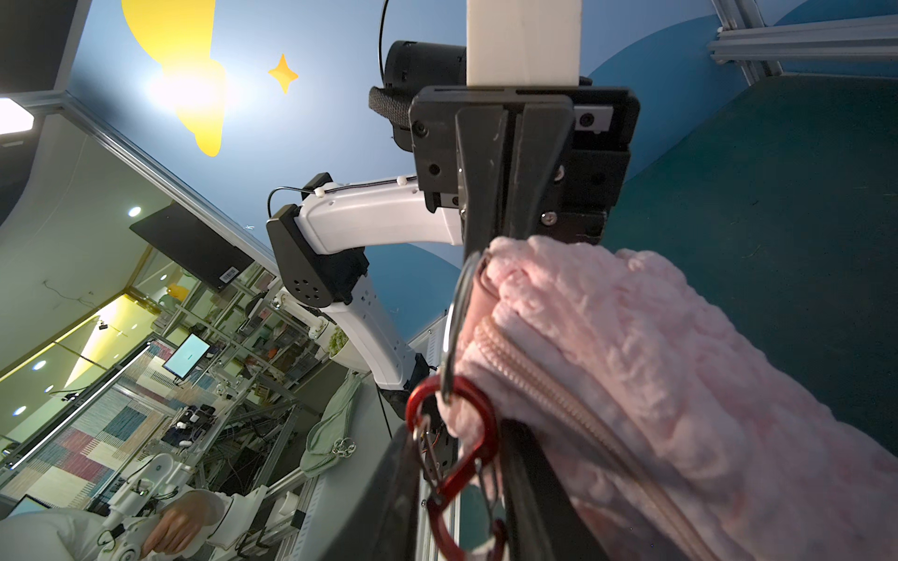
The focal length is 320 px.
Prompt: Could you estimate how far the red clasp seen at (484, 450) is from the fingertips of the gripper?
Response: about 1.2 cm

